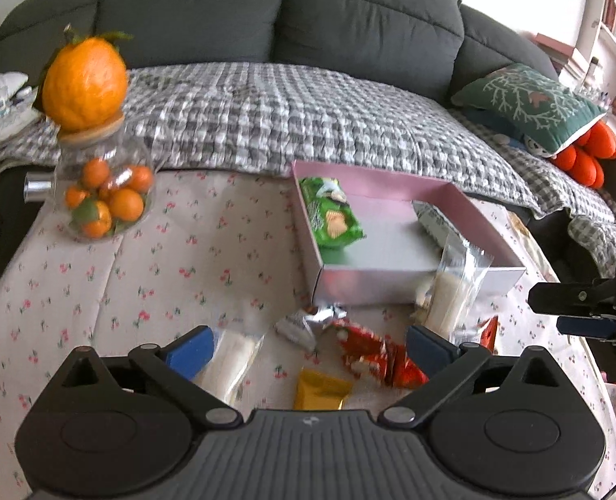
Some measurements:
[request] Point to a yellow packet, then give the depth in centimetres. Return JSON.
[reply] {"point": [320, 391], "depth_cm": 21.1}
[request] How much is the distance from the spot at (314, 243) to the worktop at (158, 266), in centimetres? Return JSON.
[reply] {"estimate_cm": 16.2}
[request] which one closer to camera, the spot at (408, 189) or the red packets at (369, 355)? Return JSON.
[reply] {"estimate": "red packets at (369, 355)"}
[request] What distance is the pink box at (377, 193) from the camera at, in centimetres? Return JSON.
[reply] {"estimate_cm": 41.5}
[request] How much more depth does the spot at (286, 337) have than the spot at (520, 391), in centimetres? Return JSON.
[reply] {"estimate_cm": 19.3}
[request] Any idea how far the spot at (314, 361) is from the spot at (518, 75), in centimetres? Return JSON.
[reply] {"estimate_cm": 101.4}
